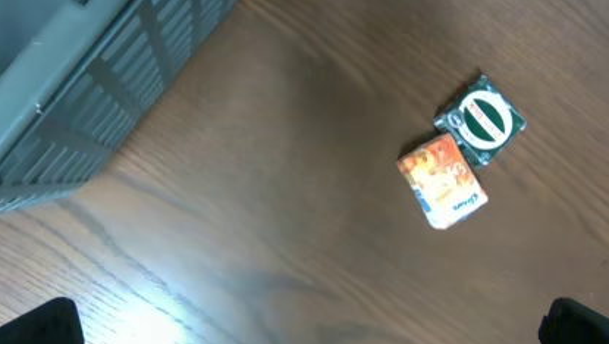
The surface at column 581, row 243 from the surface at column 552, row 110, distance?
Options: 96 millimetres | 138 millimetres
-> 138 millimetres
the depth at the surface at column 552, row 110?
Options: 2046 millimetres | 4175 millimetres | 492 millimetres | 1003 millimetres
-> 492 millimetres
Is the surface at column 53, row 113 or is the surface at column 581, row 243 the farther one from the camera?
Options: the surface at column 581, row 243 | the surface at column 53, row 113
-> the surface at column 581, row 243
Could you work out the distance between the surface at column 159, row 150 and the surface at column 310, row 138?
Options: 317 millimetres | 210 millimetres | 478 millimetres | 139 millimetres
-> 139 millimetres
distance from camera to the surface at column 77, row 331?
Options: 155 millimetres | 100 millimetres
-> 100 millimetres
